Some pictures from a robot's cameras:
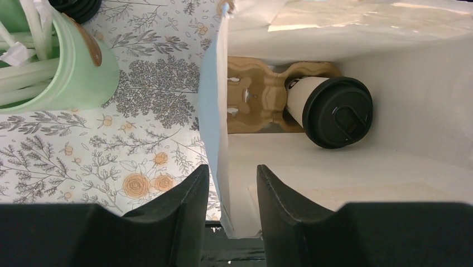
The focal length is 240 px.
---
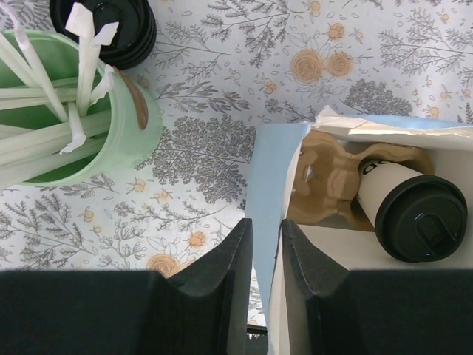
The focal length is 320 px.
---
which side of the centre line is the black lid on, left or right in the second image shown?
Right.
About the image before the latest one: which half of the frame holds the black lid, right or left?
Right.
